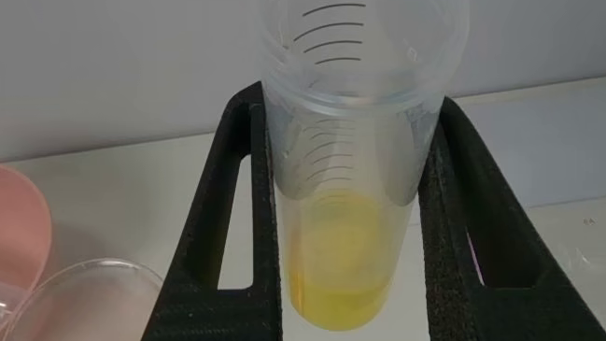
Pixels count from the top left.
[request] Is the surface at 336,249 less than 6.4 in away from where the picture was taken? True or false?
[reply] true
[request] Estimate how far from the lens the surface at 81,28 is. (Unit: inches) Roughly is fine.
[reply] 16 in
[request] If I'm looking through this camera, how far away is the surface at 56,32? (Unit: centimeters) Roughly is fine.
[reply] 40 cm
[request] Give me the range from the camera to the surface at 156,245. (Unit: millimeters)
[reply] 429 mm
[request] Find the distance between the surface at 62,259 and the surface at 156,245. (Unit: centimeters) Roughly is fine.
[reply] 7 cm
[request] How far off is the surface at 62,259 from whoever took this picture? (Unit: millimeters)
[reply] 428 mm
